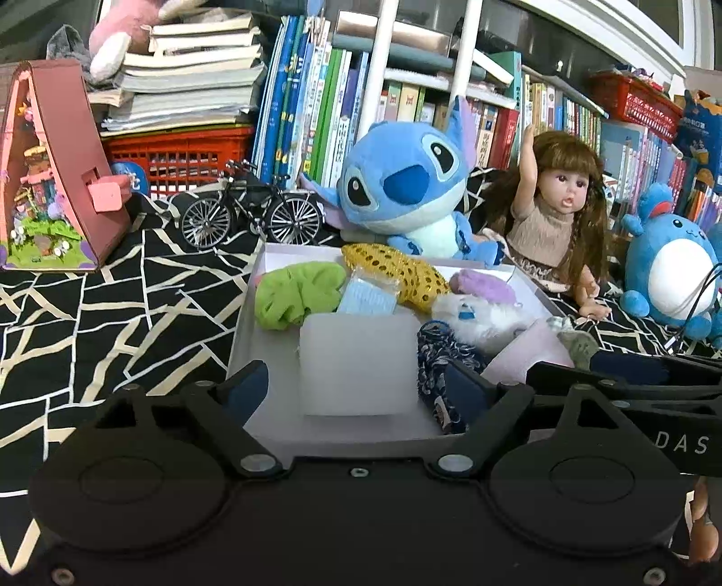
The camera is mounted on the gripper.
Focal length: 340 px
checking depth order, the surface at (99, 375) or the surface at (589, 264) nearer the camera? surface at (99, 375)
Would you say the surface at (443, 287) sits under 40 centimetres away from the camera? yes
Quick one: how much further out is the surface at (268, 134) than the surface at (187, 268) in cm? 6.1
